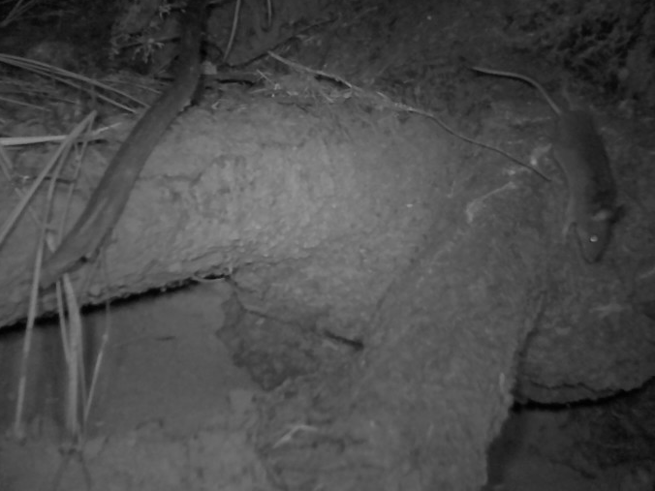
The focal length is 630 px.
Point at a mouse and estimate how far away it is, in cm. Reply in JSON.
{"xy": [579, 172], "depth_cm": 35.2}
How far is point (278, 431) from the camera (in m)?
0.284
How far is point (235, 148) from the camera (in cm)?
34.4
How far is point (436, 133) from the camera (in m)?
0.373
